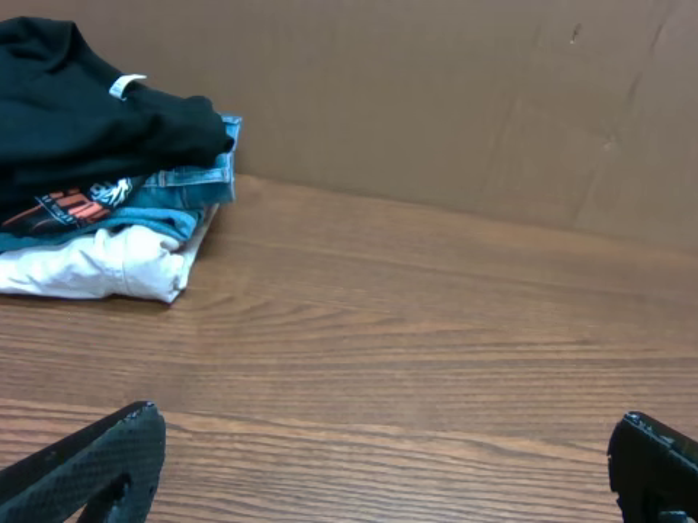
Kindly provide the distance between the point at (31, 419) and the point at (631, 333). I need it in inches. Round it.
19
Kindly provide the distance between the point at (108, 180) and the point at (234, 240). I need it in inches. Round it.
5
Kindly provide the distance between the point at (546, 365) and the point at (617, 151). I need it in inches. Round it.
14
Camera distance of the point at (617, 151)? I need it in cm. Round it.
59
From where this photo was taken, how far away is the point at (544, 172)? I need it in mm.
602
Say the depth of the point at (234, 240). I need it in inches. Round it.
18
